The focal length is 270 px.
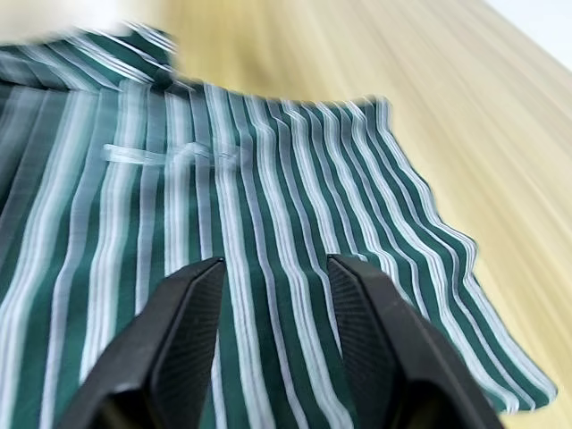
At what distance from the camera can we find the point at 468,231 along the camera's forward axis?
0.241m

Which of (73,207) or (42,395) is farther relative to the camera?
(73,207)

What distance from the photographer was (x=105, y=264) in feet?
0.501

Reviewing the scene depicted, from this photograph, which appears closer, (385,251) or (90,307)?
(90,307)

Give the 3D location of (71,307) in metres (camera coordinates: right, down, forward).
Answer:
(-0.111, 0.040, 0.140)

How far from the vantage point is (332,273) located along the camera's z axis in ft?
0.312

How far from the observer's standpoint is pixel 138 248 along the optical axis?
162 mm

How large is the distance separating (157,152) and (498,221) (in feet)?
1.003

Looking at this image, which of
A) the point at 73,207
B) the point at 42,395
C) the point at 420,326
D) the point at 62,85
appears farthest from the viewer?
the point at 62,85

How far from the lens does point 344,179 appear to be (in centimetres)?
23.7

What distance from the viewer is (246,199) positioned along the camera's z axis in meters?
0.200

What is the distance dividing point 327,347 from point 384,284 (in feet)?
0.335

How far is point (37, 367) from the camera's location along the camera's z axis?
12.7cm

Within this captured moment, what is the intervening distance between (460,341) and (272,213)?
0.154 meters

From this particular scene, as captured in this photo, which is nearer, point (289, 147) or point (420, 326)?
point (420, 326)

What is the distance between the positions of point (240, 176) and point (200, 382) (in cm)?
15.9

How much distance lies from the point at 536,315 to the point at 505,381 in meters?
0.071

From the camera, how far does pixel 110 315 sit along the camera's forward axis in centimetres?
14.2

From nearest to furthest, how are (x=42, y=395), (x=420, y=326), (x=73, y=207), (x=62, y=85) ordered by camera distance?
(x=420, y=326), (x=42, y=395), (x=73, y=207), (x=62, y=85)

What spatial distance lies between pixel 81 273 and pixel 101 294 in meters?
0.016

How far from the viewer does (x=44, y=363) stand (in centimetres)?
12.8

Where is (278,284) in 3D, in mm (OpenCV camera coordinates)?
(-4, 34, 171)

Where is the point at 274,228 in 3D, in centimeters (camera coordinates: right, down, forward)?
(-0.7, -0.1, 19.3)
